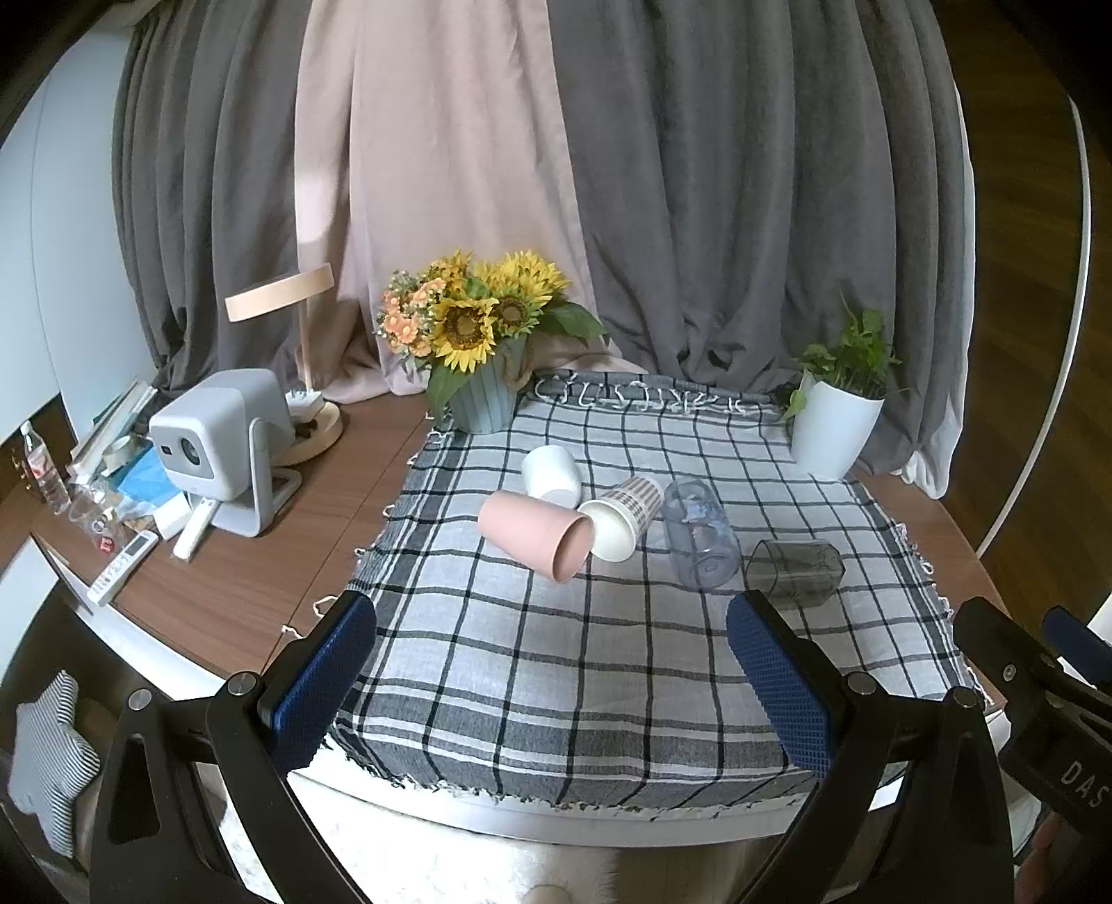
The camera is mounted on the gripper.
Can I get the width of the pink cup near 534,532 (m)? 0.066 meters
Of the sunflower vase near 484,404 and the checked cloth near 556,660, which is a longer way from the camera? the sunflower vase
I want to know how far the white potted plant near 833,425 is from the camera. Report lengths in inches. 20.2 inches
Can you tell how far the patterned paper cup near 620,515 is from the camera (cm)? 41.1 centimeters
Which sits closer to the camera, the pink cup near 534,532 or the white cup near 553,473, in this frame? the pink cup
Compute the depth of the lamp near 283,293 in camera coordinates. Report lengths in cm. 44.5 centimeters
